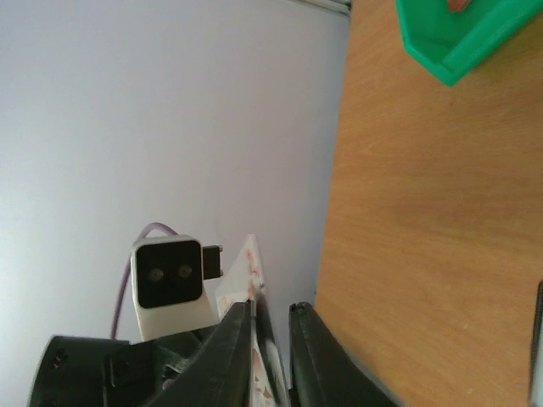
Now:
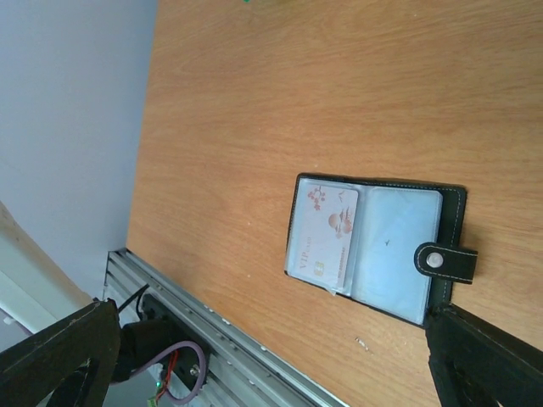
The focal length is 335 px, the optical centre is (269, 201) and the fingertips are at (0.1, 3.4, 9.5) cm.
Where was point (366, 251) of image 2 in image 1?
out of view
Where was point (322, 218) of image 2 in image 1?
out of view
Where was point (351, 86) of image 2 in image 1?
out of view
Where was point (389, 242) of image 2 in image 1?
out of view
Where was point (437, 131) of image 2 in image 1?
out of view
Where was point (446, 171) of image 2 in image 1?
out of view
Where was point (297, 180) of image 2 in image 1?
[539, 288]
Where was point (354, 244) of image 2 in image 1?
out of view
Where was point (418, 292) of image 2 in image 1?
out of view
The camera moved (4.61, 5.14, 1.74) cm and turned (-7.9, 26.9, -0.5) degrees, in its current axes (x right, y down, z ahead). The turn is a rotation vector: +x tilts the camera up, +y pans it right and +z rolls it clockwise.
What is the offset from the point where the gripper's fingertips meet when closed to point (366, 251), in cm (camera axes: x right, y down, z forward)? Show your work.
Same point in image 1: out of view, so can't triangulate
Depth ≈ 27.1 cm
Right of the camera = (x − centre x) × depth / focal length = (366 − 269) × 27.1 / 335 = 7.8 cm
Down from the camera = (y − centre y) × depth / focal length = (251 − 201) × 27.1 / 335 = 4.0 cm
From the fingertips = (right, down, depth) − fingertips = (7.8, 4.0, 27.1) − (0.1, 3.4, 9.5) = (7.7, 0.6, 17.6) cm
Between the fingers? no
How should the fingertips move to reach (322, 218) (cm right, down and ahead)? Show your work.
Same point in image 1: out of view, so can't triangulate
Depth ≈ 30.3 cm
Right of the camera = (x − centre x) × depth / focal length = (322 − 269) × 30.3 / 335 = 4.8 cm
Down from the camera = (y − centre y) × depth / focal length = (218 − 201) × 30.3 / 335 = 1.5 cm
From the fingertips = (right, down, depth) − fingertips = (4.8, 1.5, 30.3) − (0.1, 3.4, 9.5) = (4.7, -1.9, 20.8) cm
Between the fingers? no
